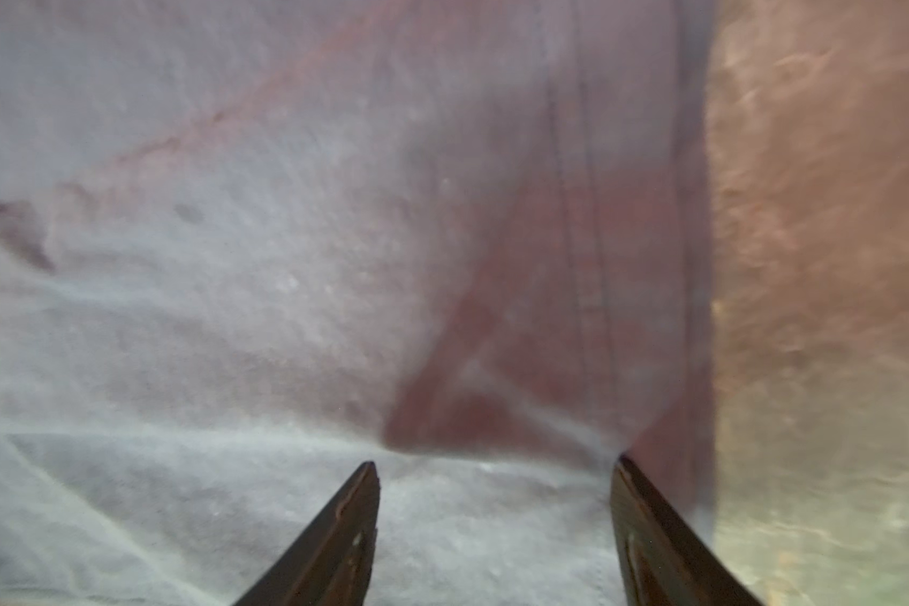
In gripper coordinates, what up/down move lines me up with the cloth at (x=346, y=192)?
Up by 0.065 metres.
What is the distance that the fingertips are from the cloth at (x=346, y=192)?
0.078 metres.
